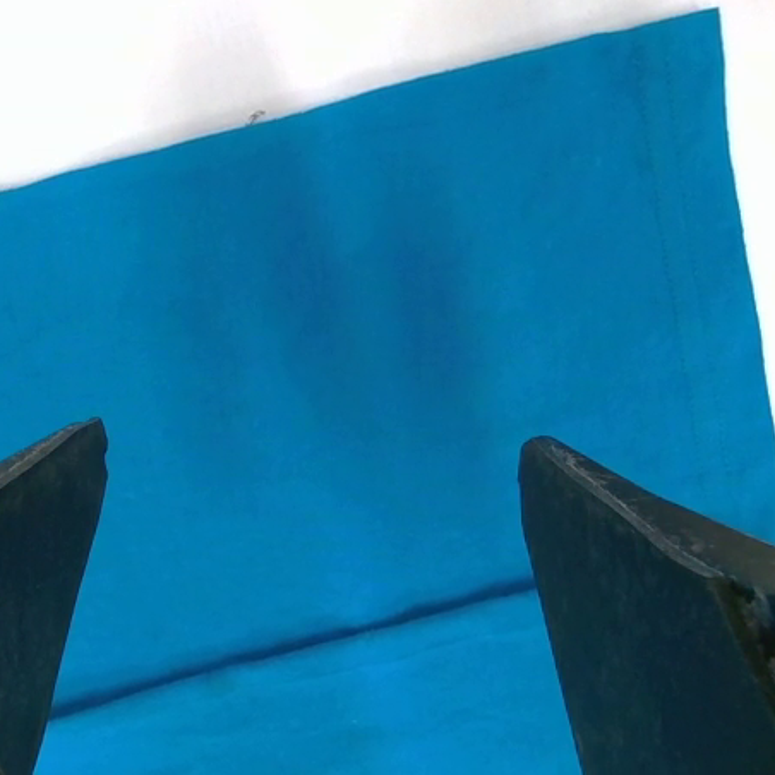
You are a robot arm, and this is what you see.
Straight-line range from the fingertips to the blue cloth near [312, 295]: 3.2in.
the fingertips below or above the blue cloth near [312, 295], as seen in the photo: Below.
